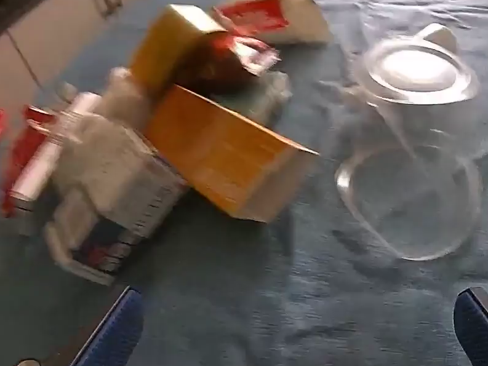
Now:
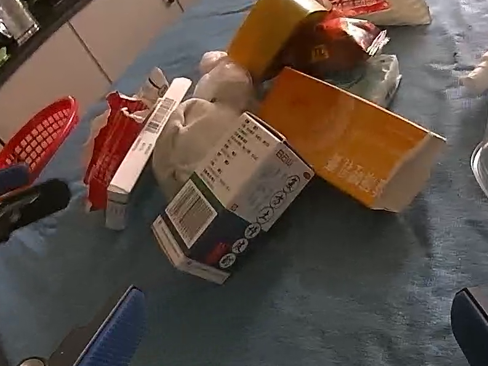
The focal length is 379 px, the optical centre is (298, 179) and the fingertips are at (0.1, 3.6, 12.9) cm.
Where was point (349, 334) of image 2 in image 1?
[212, 335]
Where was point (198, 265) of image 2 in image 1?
[84, 268]
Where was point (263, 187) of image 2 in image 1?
[137, 197]
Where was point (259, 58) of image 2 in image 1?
[154, 75]
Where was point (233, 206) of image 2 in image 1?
[110, 213]
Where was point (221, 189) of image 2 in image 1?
[98, 197]
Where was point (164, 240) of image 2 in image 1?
[52, 244]
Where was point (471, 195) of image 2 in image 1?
[339, 207]
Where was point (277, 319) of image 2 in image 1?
[151, 319]
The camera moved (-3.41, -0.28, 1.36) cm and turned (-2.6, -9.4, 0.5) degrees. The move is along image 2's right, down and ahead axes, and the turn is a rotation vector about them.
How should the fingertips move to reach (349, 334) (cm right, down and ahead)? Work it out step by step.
Same point in image 1: (212, 335)
Lens distortion: too large to triangulate
Estimated depth: about 15.2 cm
Right of the camera: about 2.2 cm
Down from the camera: about 6.7 cm
From the fingertips = (right, down, depth) - fingertips = (2.2, 6.7, 15.2) - (0.1, 3.6, 12.9) = (2.1, 3.1, 2.3) cm
Between the fingers? no
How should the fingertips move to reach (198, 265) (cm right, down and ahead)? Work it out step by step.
Same point in image 1: (84, 268)
Lens distortion: too large to triangulate
Estimated depth: about 17.0 cm
Right of the camera: about -4.7 cm
Down from the camera: about 4.0 cm
From the fingertips = (right, down, depth) - fingertips = (-4.7, 4.0, 17.0) - (0.1, 3.6, 12.9) = (-4.8, 0.4, 4.1) cm
Between the fingers? no
